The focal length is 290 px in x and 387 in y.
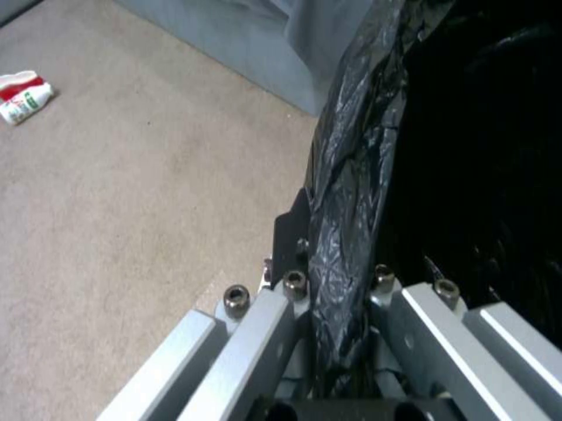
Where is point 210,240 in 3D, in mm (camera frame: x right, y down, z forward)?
(-137, 38, 549)

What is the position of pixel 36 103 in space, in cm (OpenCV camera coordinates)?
(-74.6, -25.0, 85.8)

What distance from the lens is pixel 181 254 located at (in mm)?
545

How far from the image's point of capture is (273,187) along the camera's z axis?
0.583 m

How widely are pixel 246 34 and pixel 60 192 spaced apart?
0.527m

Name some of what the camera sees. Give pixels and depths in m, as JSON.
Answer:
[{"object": "red-and-white squashed cup", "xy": [24, 96], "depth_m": 0.841}]

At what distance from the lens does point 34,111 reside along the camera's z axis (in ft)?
2.840

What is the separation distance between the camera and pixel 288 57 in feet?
1.939

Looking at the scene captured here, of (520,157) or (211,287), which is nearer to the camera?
(520,157)

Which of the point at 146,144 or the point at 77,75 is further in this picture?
the point at 77,75

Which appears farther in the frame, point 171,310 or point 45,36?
point 45,36

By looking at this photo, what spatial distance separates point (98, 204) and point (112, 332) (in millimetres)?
259

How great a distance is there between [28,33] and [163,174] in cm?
103.0

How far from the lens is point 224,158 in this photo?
64.4 centimetres

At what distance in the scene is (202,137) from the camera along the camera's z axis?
2.256ft

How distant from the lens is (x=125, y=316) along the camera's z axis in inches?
19.76

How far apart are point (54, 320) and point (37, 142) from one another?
19.19 inches

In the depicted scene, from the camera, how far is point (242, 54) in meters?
0.705
